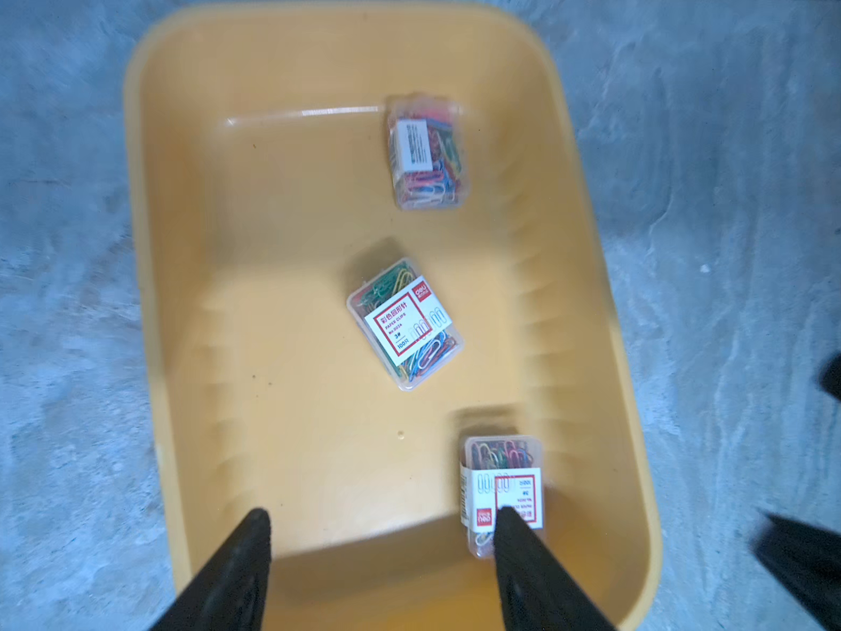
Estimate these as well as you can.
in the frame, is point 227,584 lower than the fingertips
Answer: Yes.
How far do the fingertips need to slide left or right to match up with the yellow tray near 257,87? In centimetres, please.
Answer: 8 centimetres left to line up with the yellow tray near 257,87.
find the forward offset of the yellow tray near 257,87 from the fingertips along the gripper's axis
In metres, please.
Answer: Roughly 0.22 metres.
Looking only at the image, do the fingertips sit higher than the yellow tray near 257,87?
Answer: No.
